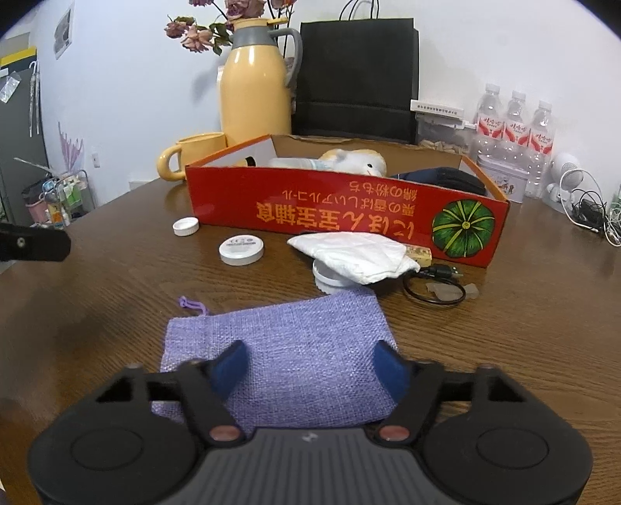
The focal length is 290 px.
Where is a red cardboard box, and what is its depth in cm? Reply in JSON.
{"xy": [349, 210], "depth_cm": 25.0}
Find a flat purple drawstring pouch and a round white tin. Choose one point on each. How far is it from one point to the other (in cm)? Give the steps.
Flat purple drawstring pouch: pixel (279, 334), depth: about 16.9 cm
Round white tin: pixel (240, 250), depth: about 24.5 cm
Gap across the image: about 7.1 cm
Depth gap = 24.5 - 16.9 = 7.6 cm
Distance = sqrt(gap across the image^2 + depth gap^2) = sqrt(7.1^2 + 7.6^2) = 10.4 cm
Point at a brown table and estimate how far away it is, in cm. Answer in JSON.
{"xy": [96, 311], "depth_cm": 19.2}
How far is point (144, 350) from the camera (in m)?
0.164
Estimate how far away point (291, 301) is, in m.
0.206
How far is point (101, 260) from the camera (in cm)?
25.8
